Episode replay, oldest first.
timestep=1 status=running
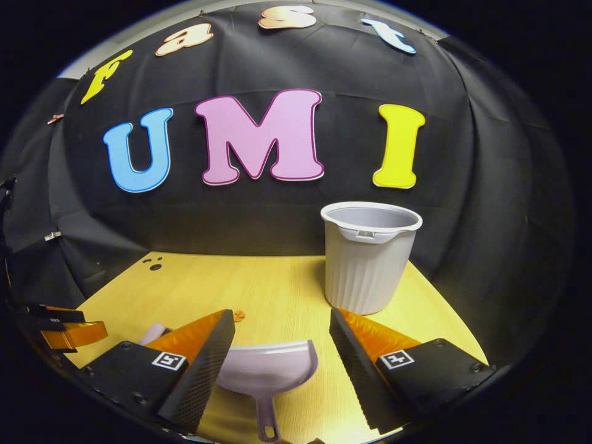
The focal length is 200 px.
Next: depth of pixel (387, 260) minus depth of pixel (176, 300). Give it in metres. -0.099 m
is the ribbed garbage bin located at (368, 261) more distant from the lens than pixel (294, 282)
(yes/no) no
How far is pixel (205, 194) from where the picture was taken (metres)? 0.592 m
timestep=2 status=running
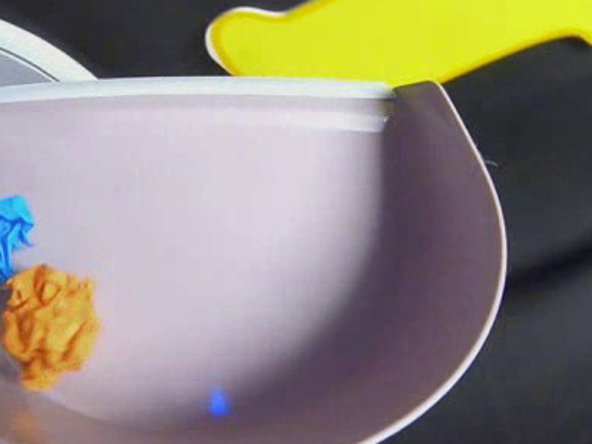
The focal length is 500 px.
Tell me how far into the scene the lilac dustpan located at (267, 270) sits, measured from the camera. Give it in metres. 0.164 m
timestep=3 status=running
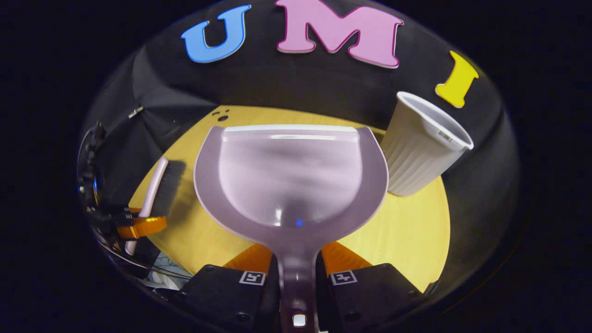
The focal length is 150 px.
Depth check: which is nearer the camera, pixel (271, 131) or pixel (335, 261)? pixel (335, 261)
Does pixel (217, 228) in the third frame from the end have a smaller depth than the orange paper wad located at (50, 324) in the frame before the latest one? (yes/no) no
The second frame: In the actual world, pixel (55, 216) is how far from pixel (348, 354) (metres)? 0.113 m
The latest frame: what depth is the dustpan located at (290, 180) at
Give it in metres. 0.165 m
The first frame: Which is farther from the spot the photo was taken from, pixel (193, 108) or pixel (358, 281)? pixel (193, 108)
